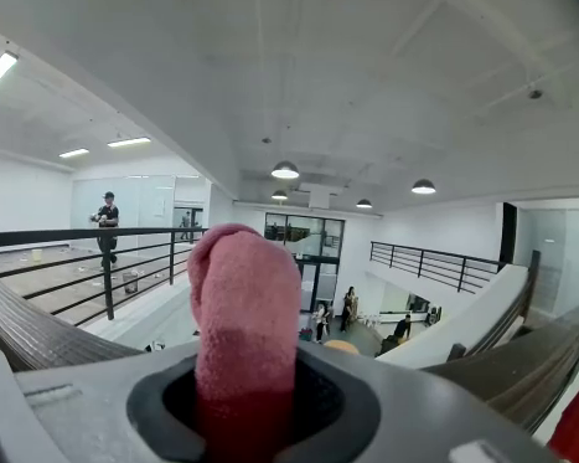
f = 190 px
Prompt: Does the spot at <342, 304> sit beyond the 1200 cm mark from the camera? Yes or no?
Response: No

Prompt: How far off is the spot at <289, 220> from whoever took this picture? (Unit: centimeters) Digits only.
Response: 765.2

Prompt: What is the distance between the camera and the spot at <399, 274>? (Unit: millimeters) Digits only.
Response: 5705

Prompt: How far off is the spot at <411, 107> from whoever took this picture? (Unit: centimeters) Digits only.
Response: 289.5

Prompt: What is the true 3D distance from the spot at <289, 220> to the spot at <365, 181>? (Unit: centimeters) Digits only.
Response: 321.0

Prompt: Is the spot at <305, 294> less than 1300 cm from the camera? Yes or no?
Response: Yes

